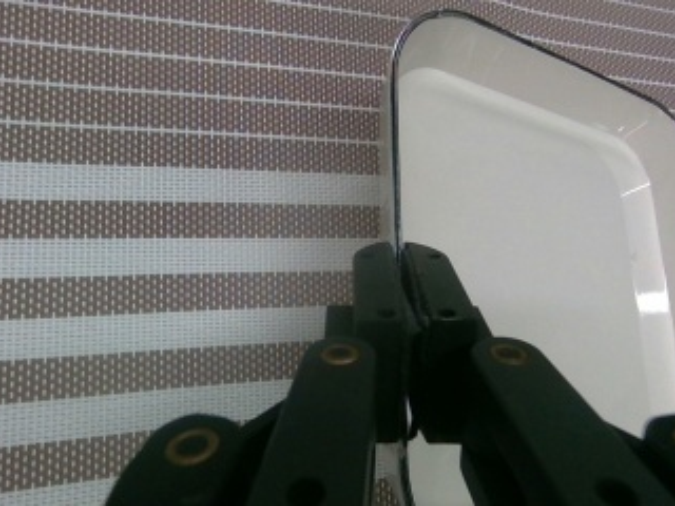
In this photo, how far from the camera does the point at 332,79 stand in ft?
0.537

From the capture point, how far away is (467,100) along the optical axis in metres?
0.182

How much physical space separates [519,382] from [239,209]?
10.7cm

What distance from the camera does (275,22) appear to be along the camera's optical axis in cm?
16.1

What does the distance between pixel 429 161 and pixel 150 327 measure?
11.2 cm

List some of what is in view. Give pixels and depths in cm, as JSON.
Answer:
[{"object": "placemat", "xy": [117, 211], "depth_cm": 14.0}, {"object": "plate", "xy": [538, 230], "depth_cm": 18.1}]

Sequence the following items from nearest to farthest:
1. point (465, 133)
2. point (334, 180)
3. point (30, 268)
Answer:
point (30, 268), point (334, 180), point (465, 133)

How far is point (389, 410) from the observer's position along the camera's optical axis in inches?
3.19

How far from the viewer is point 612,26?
203 mm

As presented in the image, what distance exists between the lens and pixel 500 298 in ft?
0.565

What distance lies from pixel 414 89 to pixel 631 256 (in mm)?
119

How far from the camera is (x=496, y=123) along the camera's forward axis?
184 mm

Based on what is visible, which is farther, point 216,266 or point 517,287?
point 517,287

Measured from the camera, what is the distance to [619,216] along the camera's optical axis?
195 mm

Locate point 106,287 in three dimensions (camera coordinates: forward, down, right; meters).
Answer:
(0.136, 0.010, -0.068)

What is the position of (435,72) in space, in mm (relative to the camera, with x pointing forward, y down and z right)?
(180, -72, 39)

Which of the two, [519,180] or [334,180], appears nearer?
[334,180]

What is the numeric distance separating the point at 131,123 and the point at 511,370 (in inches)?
5.19
